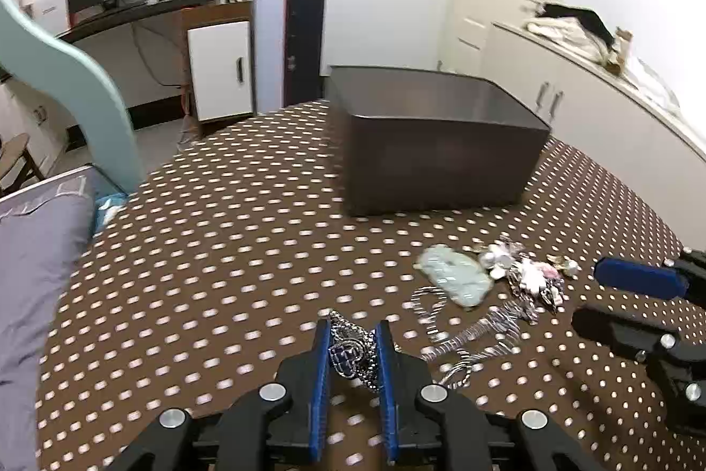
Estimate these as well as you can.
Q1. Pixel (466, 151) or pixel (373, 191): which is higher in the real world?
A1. Pixel (466, 151).

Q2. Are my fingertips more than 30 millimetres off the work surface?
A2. No.

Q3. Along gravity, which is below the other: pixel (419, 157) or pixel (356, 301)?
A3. Pixel (356, 301).

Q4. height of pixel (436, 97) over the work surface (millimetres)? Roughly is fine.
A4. Roughly 43 millimetres.

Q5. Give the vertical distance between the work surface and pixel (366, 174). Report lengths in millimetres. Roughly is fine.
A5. Roughly 30 millimetres.

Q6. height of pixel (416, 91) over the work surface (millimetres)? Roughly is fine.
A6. Roughly 47 millimetres.

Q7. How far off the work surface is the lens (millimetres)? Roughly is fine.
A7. Roughly 135 millimetres.

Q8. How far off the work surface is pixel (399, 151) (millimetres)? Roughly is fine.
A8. Roughly 45 millimetres.

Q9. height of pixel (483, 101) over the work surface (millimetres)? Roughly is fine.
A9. Roughly 45 millimetres.

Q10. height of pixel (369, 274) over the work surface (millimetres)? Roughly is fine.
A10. Roughly 0 millimetres.

